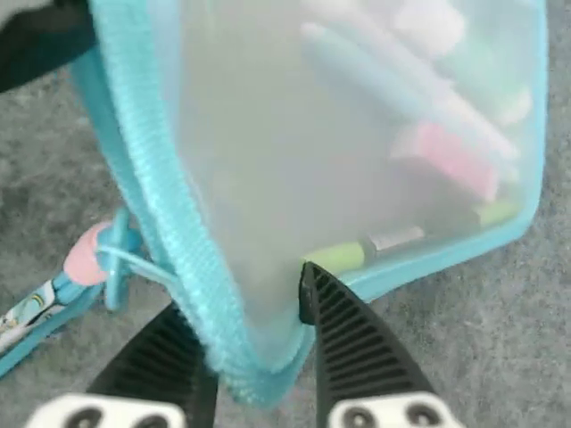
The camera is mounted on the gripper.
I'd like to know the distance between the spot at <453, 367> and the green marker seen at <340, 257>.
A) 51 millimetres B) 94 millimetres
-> B
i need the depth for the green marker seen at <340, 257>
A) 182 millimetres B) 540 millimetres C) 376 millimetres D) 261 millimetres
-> A
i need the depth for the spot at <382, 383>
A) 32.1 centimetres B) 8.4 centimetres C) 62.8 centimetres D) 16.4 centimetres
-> B
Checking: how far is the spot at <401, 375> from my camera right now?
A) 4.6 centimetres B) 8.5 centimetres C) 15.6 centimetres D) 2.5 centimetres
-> B
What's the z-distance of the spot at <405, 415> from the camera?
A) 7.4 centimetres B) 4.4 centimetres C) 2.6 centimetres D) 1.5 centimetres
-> A
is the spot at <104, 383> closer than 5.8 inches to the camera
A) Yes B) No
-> A
